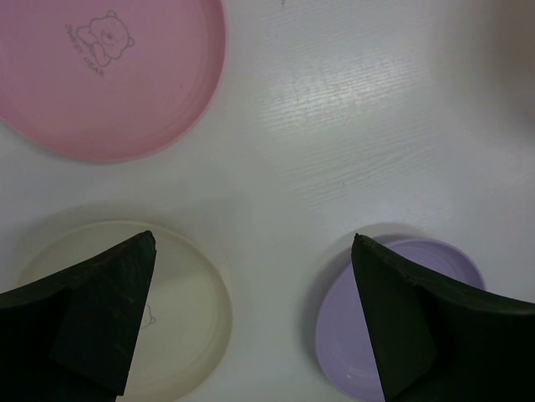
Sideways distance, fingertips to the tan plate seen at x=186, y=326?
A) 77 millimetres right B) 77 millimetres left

B

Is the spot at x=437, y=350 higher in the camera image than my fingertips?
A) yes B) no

B

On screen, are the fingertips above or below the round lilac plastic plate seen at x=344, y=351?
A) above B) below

A

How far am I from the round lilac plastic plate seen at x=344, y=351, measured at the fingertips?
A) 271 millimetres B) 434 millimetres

A

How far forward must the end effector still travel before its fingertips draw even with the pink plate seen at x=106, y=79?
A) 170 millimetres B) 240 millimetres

A

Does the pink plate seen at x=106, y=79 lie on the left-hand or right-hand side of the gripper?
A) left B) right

A

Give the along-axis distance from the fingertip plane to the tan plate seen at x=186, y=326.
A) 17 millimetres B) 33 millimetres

B

